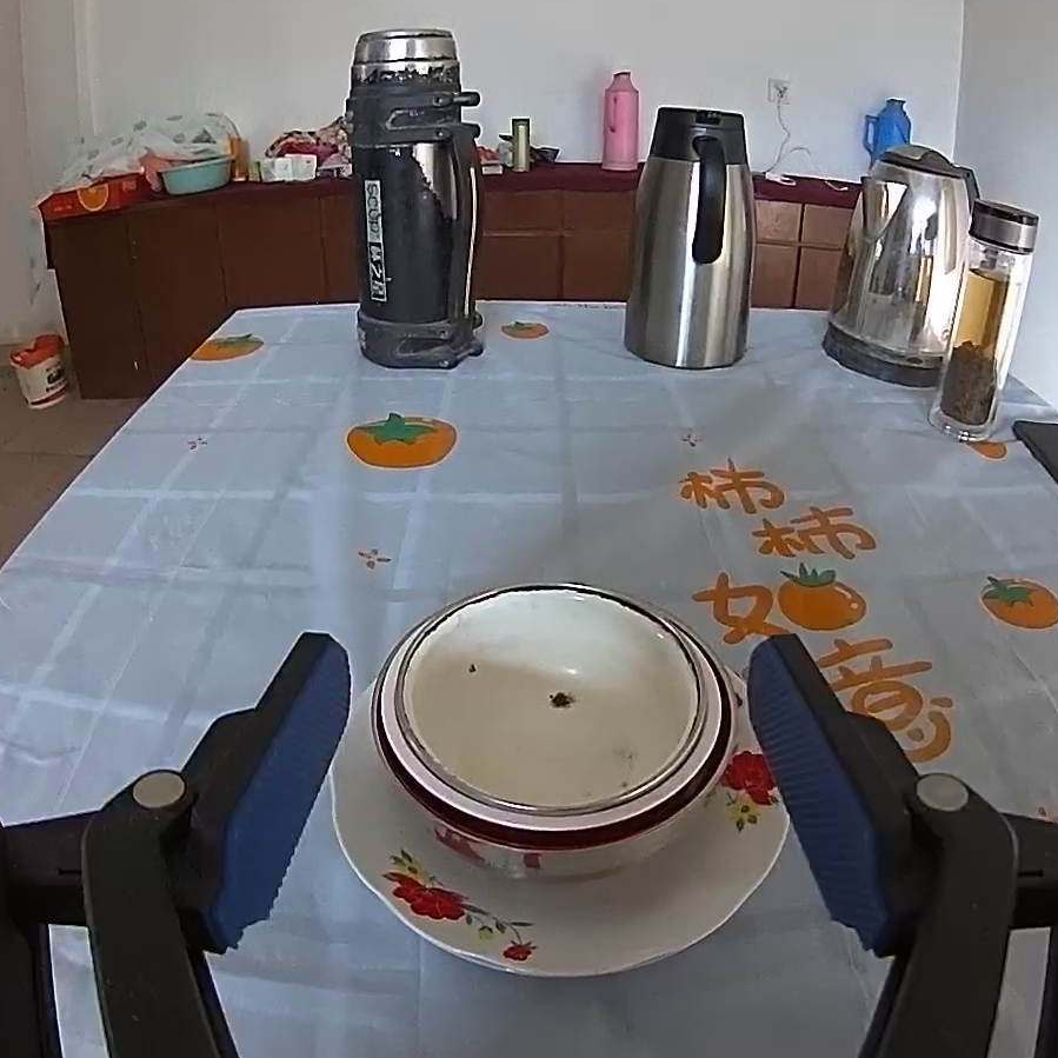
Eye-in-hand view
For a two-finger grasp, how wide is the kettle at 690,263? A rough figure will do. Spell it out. Twelve centimetres
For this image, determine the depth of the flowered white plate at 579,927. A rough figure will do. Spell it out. Twenty-one centimetres
